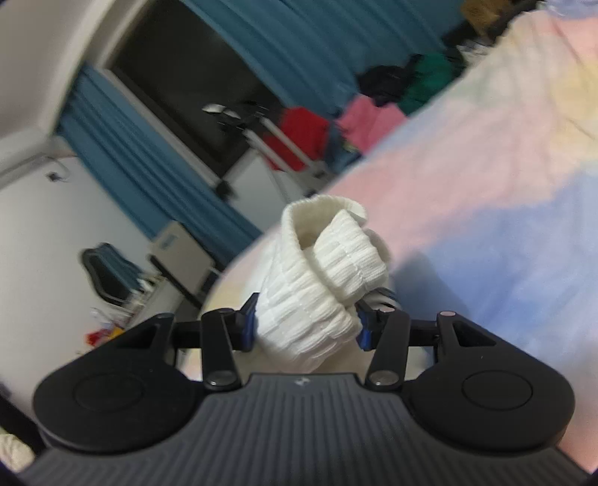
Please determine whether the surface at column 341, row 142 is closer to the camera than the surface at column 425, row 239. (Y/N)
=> N
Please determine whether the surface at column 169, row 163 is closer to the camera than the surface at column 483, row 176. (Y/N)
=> N
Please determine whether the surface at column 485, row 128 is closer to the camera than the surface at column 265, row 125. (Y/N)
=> Y
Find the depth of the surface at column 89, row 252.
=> approximately 155 cm
